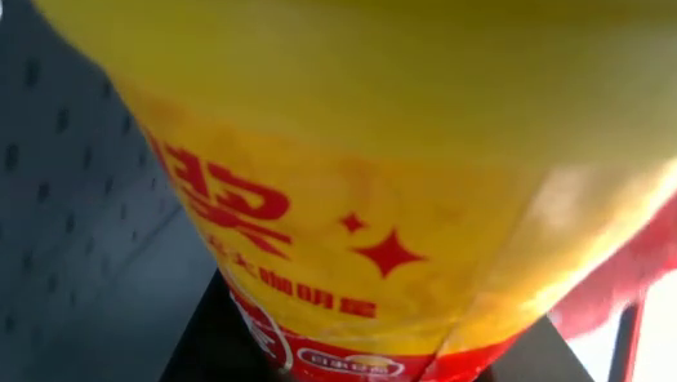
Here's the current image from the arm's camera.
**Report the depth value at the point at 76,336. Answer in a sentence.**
The distance between the camera and the point at 76,336 comes out to 235 millimetres.

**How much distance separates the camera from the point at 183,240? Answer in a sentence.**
The distance from the camera to the point at 183,240 is 278 millimetres.

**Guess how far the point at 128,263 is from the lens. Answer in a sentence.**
The picture puts the point at 128,263 at a depth of 260 millimetres.

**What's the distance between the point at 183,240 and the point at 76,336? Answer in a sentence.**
distance from the point at 183,240 to the point at 76,336 is roughly 83 millimetres

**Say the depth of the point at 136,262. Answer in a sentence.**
The distance between the lens and the point at 136,262 is 262 millimetres.

